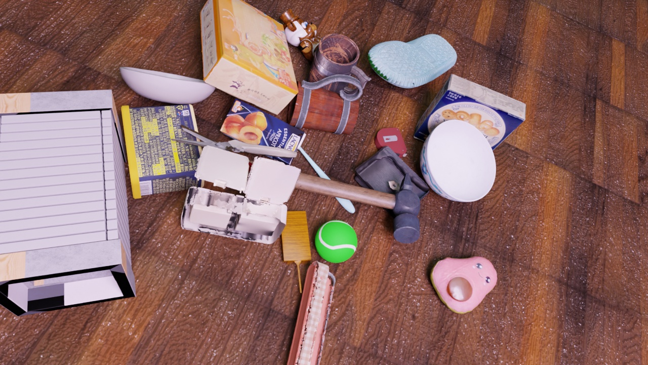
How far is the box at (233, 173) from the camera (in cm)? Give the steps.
Edges: (188, 190), (287, 212)
True size parallel to the image plane ≈ 14.1 cm
Apparent size = sqrt((287 - 188)^2 + (212 - 190)^2) = 101 px
Focal length ≈ 460 px
Depth = focal length * true size / apparent size = 460 * 14.1 / 101 = 64.2 cm
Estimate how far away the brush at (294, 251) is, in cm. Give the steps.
Edges: (292, 210), (301, 292)
True size parallel to the image plane ≈ 12.8 cm
Apparent size = sqrt((301 - 292)^2 + (292 - 210)^2) = 82 px
Depth = focal length * true size / apparent size = 460 * 12.8 / 82 = 71.8 cm
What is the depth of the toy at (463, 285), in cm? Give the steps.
Edges: (430, 279), (497, 279)
True size parallel to the image plane ≈ 10.7 cm
Apparent size = 497 - 430 = 67 px
Depth = focal length * true size / apparent size = 460 * 10.7 / 67 = 73.5 cm
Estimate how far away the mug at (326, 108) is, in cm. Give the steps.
Edges: (294, 106), (358, 106)
True size parallel to the image plane ≈ 11.2 cm
Apparent size = 358 - 294 = 64 px
Depth = focal length * true size / apparent size = 460 * 11.2 / 64 = 80.5 cm
